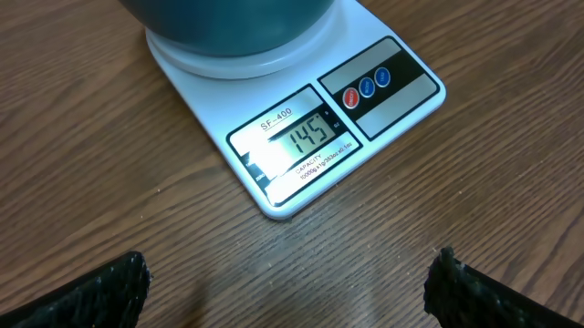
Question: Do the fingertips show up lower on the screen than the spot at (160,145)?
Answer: Yes.

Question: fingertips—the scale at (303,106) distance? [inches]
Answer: 4.7 inches in a straight line.

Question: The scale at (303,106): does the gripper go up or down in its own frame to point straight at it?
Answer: The gripper should go up.

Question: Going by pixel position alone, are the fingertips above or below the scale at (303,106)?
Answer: The fingertips appear below the scale at (303,106) in the shot.

